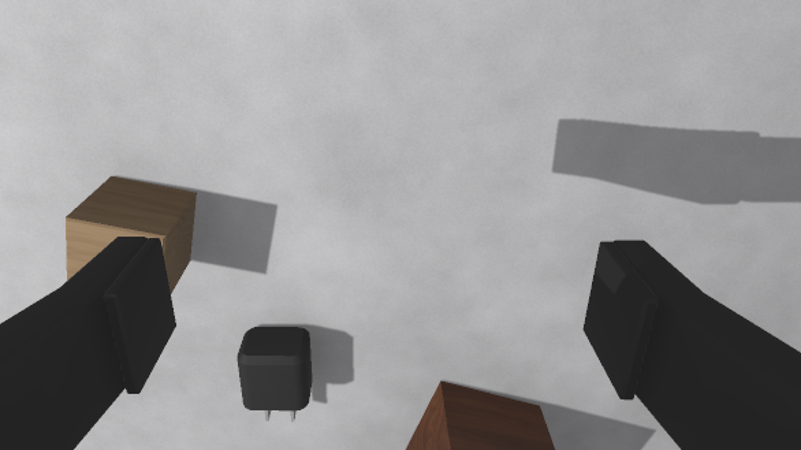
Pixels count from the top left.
how much further forward from the jaw tips to the cube at pixel (133, 218)
Estimated 84 mm.
Move the end effector until it points at the plug — how far in each direction, sideways and vertical?
You'd go 45 mm to the left and 113 mm down.
Up or down, in the image from the gripper's camera, to point the fingers at the block at pixel (480, 439)?
It's down.
